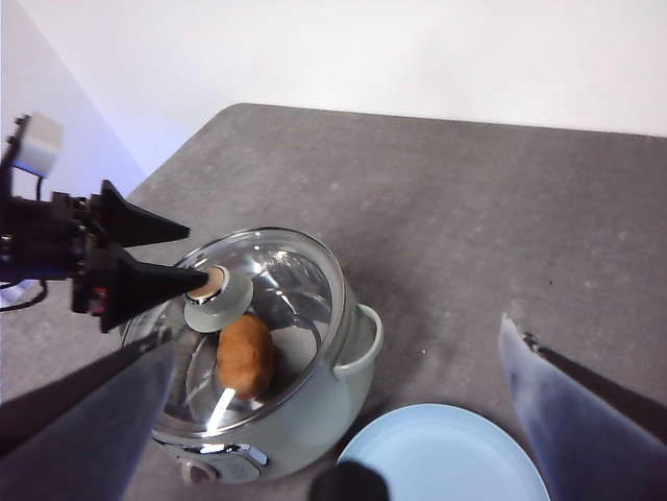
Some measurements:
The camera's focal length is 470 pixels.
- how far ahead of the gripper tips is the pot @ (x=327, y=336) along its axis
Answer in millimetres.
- 253 millimetres
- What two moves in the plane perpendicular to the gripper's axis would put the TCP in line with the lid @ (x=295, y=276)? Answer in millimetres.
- Left by 53 millimetres, then down by 153 millimetres
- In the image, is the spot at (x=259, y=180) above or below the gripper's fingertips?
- Above
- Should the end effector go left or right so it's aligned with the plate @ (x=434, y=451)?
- Right
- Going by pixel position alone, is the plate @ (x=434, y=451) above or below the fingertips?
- Below
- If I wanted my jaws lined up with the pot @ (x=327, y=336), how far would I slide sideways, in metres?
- Left by 0.012 metres
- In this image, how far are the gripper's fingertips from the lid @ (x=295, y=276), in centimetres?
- 41.3 centimetres
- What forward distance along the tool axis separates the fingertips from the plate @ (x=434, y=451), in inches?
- 9.4 inches
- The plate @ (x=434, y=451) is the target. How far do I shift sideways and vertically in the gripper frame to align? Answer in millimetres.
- Right by 90 millimetres, then down by 275 millimetres
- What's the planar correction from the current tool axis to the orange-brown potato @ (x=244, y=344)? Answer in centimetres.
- Left by 9.8 centimetres, then down by 19.1 centimetres
